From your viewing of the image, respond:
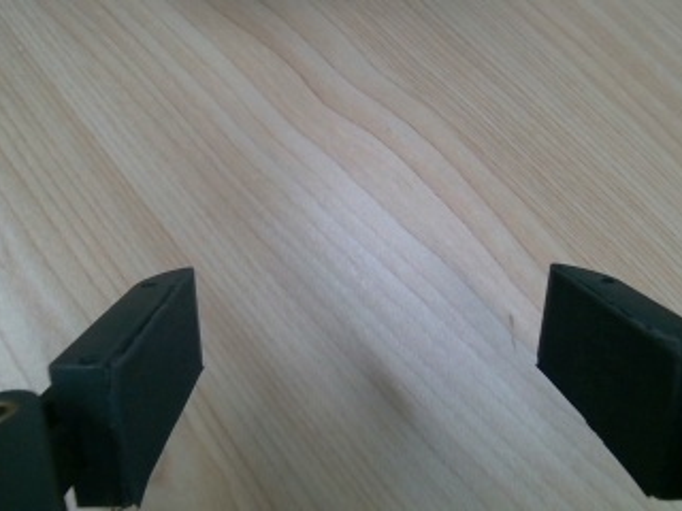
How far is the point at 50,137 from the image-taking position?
0.130 metres

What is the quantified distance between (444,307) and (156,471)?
0.090m

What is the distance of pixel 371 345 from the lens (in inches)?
5.26

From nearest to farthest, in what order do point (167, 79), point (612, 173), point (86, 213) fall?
1. point (86, 213)
2. point (167, 79)
3. point (612, 173)

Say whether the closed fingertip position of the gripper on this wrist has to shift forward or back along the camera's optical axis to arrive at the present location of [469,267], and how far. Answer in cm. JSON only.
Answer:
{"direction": "forward", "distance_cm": 3.8}

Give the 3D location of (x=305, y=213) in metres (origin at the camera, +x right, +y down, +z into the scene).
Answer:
(-0.011, -0.013, 0.143)

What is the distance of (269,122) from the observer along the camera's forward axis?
0.500ft

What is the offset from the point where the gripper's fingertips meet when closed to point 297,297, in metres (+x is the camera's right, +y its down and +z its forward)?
(-0.019, 0.005, 0.021)

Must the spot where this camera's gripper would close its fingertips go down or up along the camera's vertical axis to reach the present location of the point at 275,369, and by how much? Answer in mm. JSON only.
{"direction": "down", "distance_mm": 24}

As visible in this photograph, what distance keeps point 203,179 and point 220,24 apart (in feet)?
0.208

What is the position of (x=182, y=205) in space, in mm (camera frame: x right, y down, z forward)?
(-46, -15, 134)

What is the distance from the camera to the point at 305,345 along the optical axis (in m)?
0.129

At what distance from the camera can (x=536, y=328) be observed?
0.148m

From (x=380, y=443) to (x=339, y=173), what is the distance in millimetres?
83

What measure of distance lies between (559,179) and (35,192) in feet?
0.564

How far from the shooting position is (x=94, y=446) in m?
0.061

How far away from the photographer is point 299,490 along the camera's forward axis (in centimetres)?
11.4

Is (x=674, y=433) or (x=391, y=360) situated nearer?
(x=674, y=433)

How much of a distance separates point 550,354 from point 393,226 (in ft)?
0.224

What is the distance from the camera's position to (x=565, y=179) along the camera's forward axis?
0.174 m

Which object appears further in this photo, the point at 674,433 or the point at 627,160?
the point at 627,160

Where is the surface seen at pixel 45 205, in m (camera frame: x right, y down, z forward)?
(-0.080, -0.014, 0.123)

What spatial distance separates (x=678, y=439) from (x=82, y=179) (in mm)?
143

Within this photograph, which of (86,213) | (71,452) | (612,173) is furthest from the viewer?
(612,173)

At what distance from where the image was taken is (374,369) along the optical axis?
0.131m

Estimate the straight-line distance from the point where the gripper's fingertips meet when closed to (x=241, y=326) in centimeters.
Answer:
3.7

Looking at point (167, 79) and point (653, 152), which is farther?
point (653, 152)
